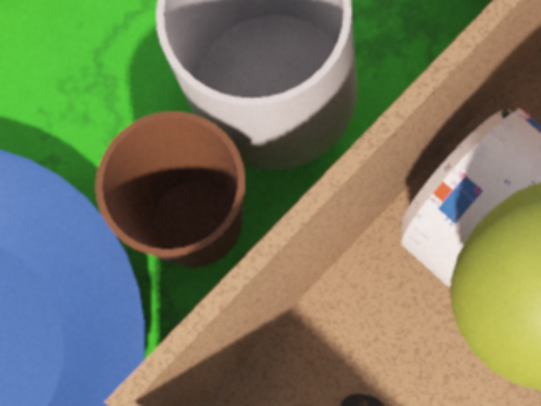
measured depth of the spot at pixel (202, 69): 672 millimetres
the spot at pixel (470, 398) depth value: 621 millimetres
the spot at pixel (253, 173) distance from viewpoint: 661 millimetres
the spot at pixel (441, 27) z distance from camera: 671 millimetres
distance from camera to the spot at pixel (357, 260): 642 millimetres
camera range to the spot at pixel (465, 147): 568 millimetres
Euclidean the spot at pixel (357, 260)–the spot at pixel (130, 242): 122 millimetres
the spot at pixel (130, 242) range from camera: 579 millimetres
